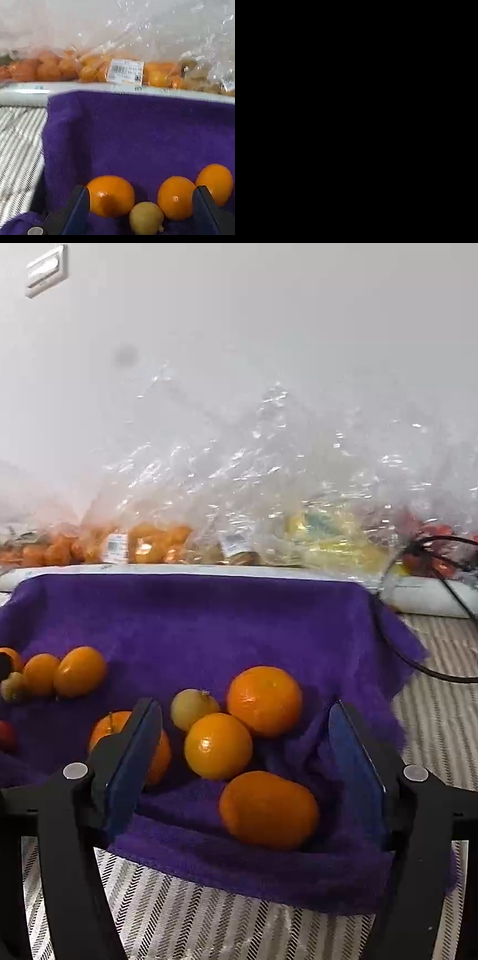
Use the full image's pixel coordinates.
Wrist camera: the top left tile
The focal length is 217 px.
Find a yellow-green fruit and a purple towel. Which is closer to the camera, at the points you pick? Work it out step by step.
Yellow-green fruit: pixel (147, 219), depth ~ 14.1 cm
Purple towel: pixel (180, 136), depth ~ 23.8 cm
Depths: 14.1 < 23.8
Closer: yellow-green fruit
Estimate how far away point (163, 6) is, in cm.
29.3
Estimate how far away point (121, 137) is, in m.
0.225
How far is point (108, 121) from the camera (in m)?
0.230
